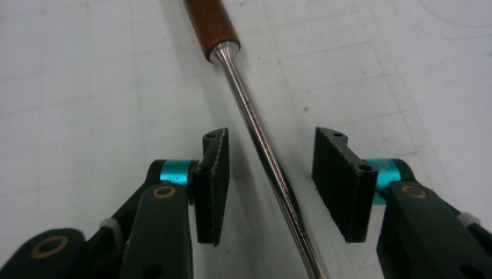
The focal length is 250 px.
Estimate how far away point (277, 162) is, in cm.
9.9
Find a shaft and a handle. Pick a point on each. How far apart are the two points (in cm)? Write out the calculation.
Shaft: pixel (223, 55), depth ~ 10.9 cm
Handle: pixel (212, 26), depth ~ 10.9 cm
Gap in the image plane ~ 1.3 cm
Depth gap = 10.9 - 10.9 = 0.0 cm
Total distance = sqrt(gap in the image plane**2 + depth gap**2) = sqrt(1.3**2 + 0.0**2) = 1.3 cm
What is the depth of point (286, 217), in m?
0.100
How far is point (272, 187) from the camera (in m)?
0.103
